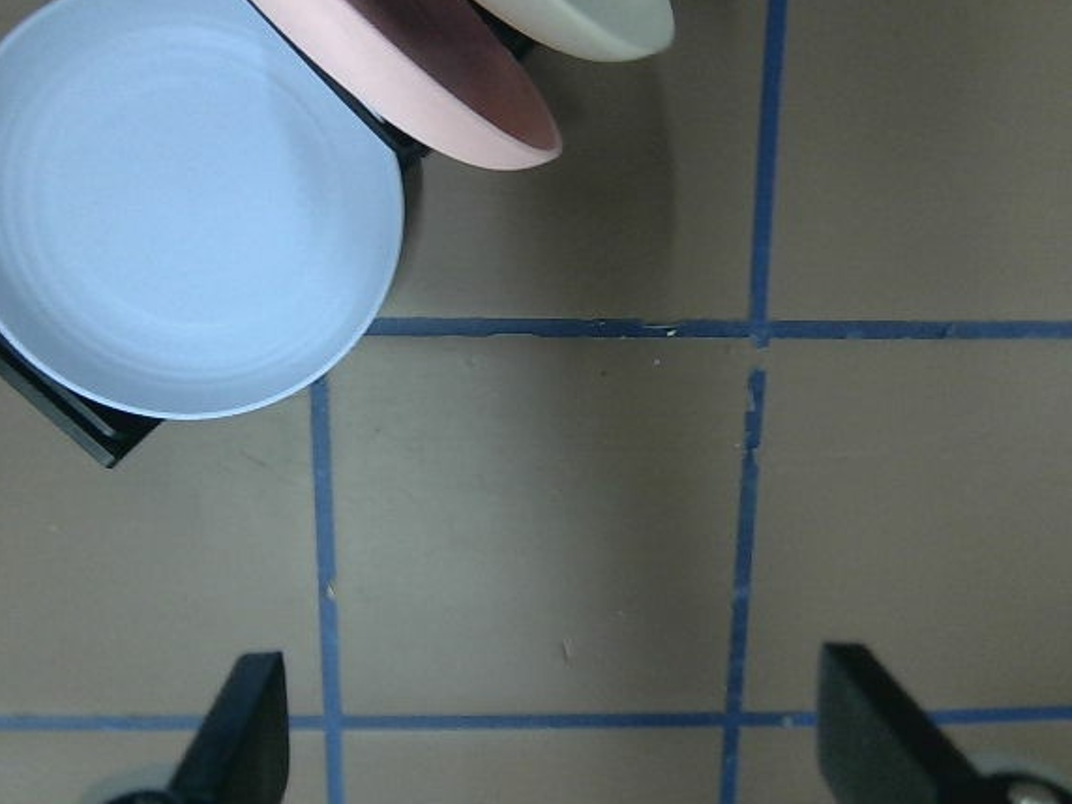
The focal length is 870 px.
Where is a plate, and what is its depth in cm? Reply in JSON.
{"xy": [175, 212], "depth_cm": 43.3}
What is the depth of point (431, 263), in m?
0.463
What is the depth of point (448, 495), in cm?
49.1
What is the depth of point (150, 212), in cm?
43.2
